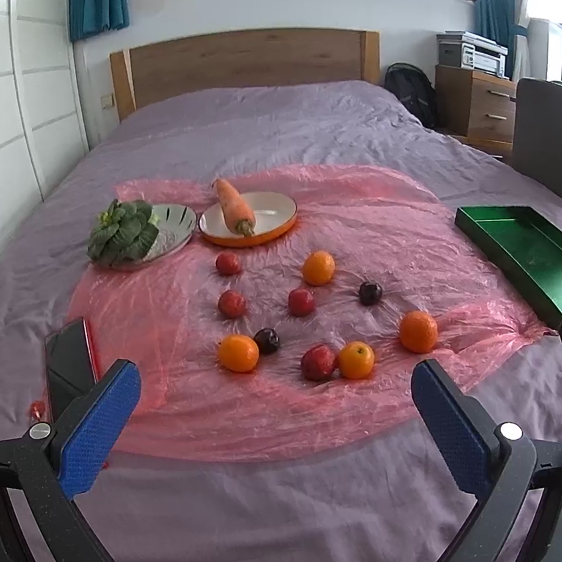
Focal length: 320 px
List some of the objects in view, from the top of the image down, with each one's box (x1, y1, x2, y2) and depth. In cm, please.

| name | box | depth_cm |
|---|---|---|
| white printer | [437, 31, 508, 77] | 132.1 |
| black backpack | [384, 63, 438, 128] | 153.5 |
| pink plastic sheet | [68, 165, 550, 461] | 43.3 |
| orange carrot | [214, 179, 255, 237] | 49.0 |
| white orange plate | [199, 192, 297, 248] | 55.7 |
| green leafy vegetable | [87, 200, 159, 268] | 44.1 |
| orange fruit | [302, 251, 335, 286] | 39.5 |
| orange fruit | [399, 310, 438, 354] | 30.5 |
| black smartphone | [45, 318, 98, 422] | 30.4 |
| orange fruit | [218, 334, 259, 373] | 30.7 |
| orange fruit | [337, 341, 375, 380] | 28.8 |

